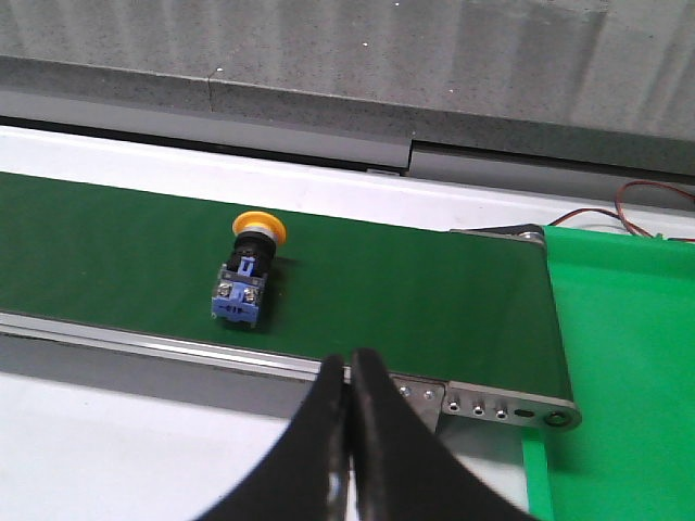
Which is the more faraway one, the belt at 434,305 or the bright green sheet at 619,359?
bright green sheet
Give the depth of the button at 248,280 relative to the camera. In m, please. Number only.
0.348
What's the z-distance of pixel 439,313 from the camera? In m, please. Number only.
0.379
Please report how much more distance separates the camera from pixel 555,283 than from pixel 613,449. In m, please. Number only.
0.129
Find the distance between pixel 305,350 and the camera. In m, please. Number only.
0.349
